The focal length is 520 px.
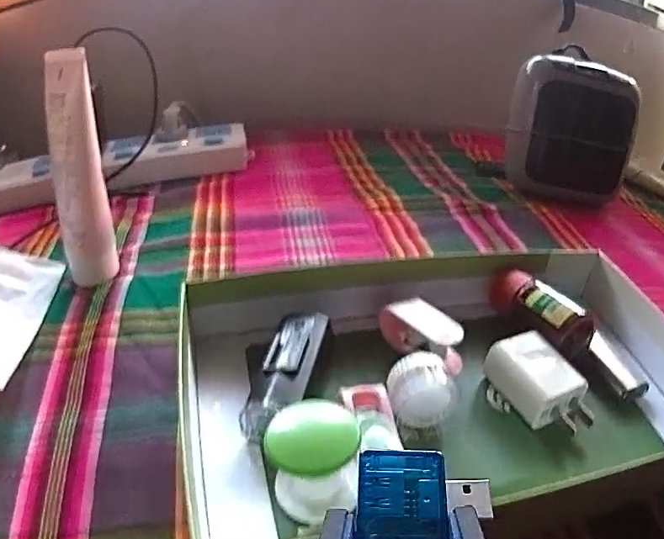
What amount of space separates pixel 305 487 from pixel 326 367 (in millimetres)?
76

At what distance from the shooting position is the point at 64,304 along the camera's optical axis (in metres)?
0.291

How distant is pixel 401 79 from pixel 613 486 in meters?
0.525

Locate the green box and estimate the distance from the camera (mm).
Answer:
[582, 482], 149 mm

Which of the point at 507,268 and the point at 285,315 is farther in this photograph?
the point at 507,268

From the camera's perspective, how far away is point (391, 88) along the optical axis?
589 millimetres

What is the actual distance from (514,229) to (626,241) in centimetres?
10.7

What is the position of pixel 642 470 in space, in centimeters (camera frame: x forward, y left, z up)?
(15.8, -11.6, -7.1)

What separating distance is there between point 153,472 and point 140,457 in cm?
1.1

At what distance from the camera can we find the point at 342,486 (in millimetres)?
173

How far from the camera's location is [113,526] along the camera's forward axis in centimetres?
17.0

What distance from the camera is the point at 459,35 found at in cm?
55.9

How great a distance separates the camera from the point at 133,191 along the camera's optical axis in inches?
17.03

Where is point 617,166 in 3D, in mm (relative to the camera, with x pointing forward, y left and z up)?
(420, -254, 107)

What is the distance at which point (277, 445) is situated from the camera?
0.165 metres

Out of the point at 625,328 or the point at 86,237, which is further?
the point at 86,237

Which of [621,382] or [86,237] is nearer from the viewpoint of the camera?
[621,382]

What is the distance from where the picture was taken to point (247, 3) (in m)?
0.537
